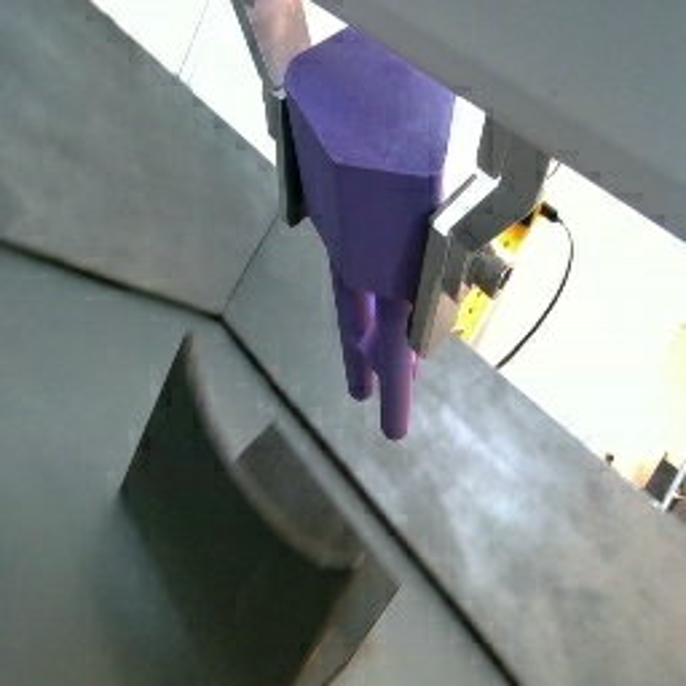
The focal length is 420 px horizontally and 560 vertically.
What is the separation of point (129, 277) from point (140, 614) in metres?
0.292

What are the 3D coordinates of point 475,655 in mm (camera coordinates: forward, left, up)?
(321, -108, -179)

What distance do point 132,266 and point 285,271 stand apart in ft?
0.645

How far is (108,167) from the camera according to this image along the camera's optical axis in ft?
1.304

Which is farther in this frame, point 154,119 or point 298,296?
point 298,296

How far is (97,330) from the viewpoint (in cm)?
32.3

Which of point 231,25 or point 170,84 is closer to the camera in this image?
point 170,84

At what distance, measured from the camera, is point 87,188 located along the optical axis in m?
0.378

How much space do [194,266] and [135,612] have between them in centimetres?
34.8

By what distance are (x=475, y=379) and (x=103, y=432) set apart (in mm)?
369

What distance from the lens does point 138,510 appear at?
0.697 ft

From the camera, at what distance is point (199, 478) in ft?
0.634

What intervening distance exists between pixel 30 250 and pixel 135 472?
0.212m

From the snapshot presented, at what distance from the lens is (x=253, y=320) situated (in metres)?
0.507

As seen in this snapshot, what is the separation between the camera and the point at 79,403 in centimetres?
25.0

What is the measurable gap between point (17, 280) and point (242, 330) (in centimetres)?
22.9

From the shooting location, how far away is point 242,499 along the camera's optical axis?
7.06 inches

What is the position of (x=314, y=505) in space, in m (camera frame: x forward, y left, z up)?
(0.270, 0.013, -0.077)

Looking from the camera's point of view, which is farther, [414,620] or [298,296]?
[298,296]

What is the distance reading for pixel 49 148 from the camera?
353 millimetres

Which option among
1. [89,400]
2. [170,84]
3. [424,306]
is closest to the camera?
[424,306]

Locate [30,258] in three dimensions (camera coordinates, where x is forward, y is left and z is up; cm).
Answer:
(34.0, 24.9, 5.4)

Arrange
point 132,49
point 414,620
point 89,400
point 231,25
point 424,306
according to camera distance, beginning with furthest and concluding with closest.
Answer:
point 231,25, point 132,49, point 414,620, point 89,400, point 424,306
